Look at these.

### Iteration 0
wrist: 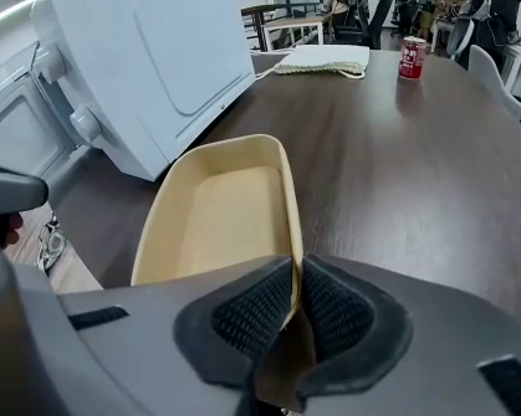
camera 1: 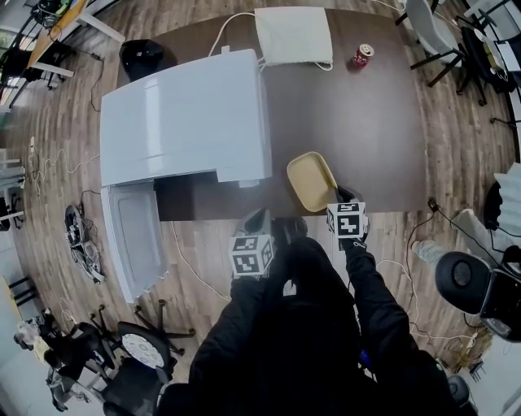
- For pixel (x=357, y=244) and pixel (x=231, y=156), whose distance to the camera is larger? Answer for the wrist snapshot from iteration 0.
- pixel (x=231, y=156)
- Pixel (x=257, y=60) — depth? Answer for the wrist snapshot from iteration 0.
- 19.4 inches

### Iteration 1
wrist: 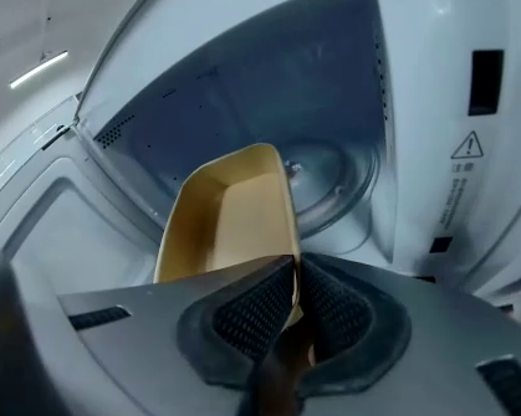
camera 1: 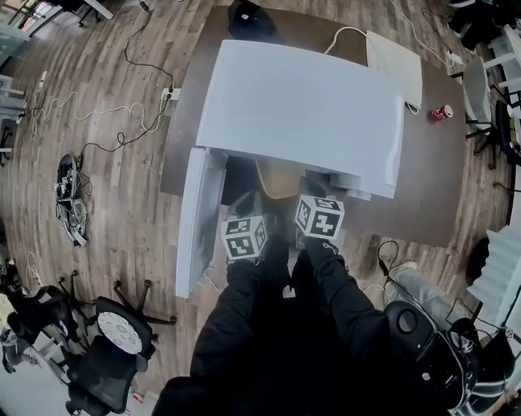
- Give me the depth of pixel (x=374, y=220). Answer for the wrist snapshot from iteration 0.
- 5.6 inches
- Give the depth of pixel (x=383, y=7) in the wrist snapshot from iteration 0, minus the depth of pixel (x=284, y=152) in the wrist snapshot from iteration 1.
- 23.6 inches
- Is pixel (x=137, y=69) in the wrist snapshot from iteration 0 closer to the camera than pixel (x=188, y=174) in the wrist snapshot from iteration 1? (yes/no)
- yes
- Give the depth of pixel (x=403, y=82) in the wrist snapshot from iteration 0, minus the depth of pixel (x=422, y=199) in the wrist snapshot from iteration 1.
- 7.1 inches
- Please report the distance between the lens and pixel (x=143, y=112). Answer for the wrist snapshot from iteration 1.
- 8.9 inches
